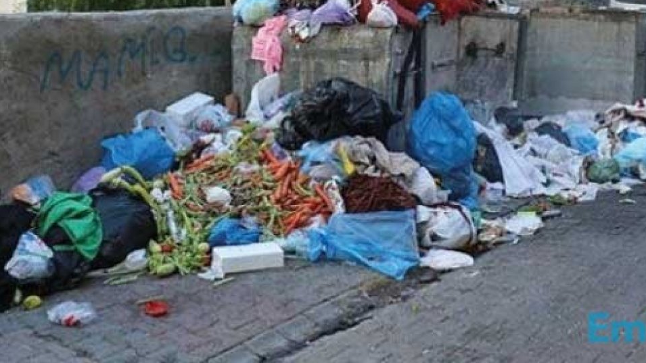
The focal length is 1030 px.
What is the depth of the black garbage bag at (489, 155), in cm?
842.2
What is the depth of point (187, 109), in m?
8.273
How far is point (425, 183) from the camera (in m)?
7.074
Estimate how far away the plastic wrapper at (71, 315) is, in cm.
515.2
